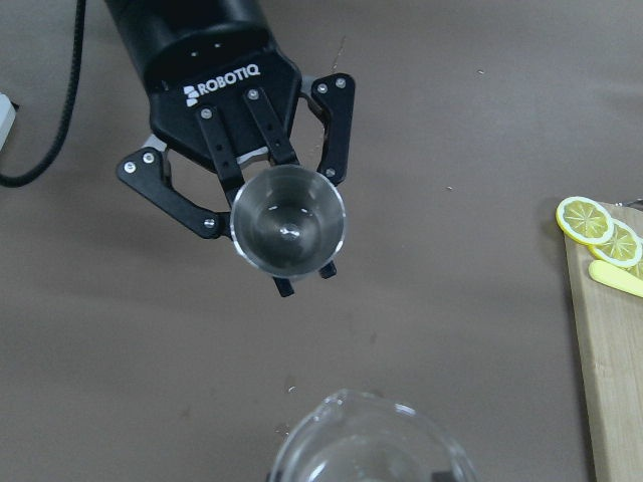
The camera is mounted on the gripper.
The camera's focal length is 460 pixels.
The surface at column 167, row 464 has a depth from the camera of 35 cm.
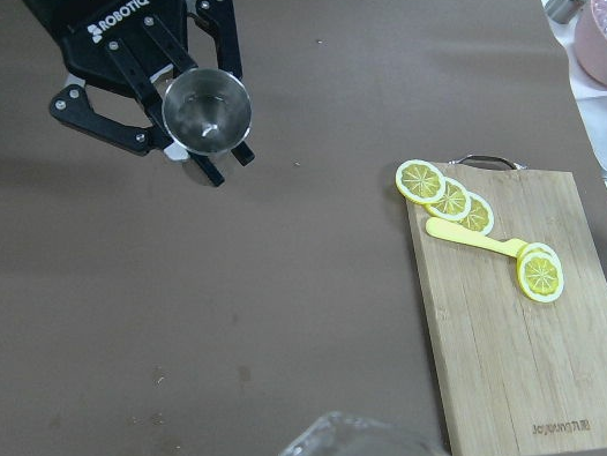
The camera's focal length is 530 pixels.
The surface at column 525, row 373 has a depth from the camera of 55 cm.
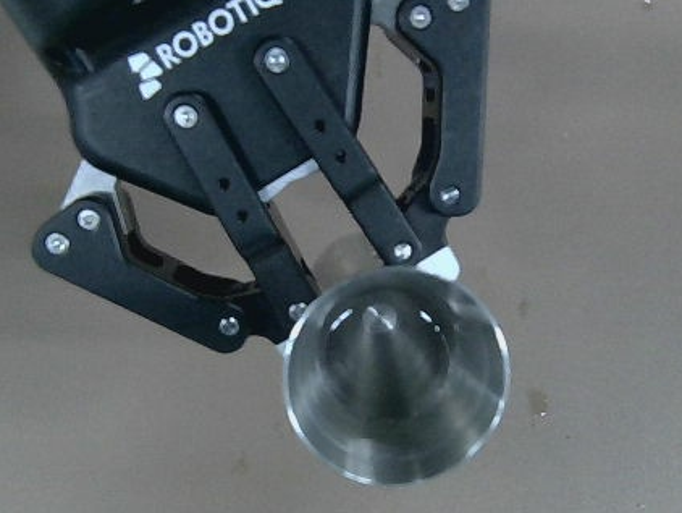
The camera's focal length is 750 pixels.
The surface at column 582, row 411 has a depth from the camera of 39 cm.
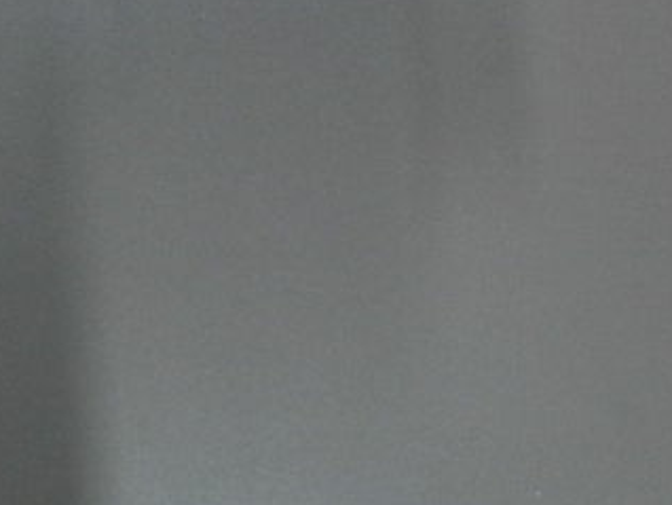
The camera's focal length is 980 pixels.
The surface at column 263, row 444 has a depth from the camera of 35 cm.
